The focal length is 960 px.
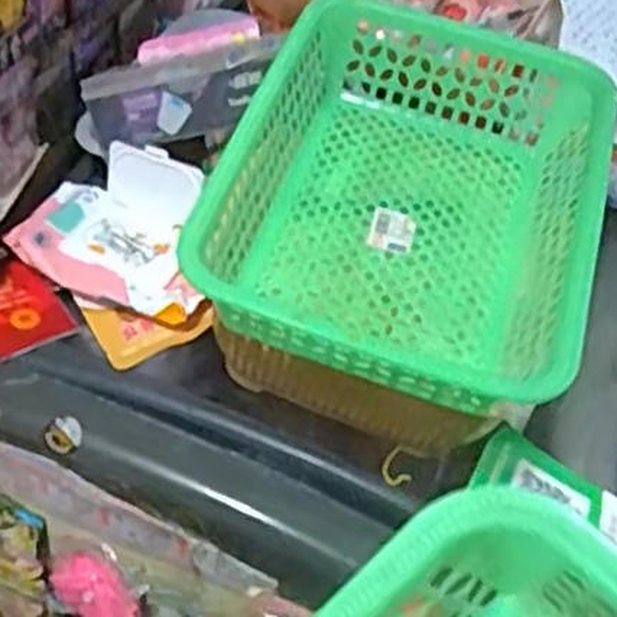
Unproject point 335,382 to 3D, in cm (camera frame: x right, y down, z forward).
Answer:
(1.9, 5.1, 66.5)

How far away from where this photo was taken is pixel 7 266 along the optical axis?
2.431ft

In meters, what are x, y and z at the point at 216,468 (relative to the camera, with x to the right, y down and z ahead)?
(-0.064, 0.111, 0.663)

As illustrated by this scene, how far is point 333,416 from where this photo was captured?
67.0cm

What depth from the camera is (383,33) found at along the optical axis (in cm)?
71.1

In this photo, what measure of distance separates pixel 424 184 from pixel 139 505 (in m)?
0.300

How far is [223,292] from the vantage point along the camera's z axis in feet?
1.729

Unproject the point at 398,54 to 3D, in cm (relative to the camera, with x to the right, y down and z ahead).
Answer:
(6.7, -19.1, 71.4)

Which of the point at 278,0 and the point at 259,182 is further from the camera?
the point at 278,0

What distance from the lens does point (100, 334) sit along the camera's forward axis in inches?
27.60

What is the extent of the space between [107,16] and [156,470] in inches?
16.11

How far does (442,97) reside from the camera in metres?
0.719

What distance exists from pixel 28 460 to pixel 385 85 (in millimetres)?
379

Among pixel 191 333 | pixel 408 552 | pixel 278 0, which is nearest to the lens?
pixel 408 552

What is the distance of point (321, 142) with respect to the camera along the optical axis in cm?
69.2

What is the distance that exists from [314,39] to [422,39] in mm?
91

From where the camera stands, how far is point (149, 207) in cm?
73.4

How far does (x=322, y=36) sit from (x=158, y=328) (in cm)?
24.4

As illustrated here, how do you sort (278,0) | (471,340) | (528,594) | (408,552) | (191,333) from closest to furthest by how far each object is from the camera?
(408,552) → (528,594) → (471,340) → (191,333) → (278,0)

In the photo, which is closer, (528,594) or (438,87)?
(528,594)

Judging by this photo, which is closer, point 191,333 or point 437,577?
point 437,577

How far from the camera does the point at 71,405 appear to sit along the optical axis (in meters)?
0.660

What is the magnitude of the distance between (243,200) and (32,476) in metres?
0.247
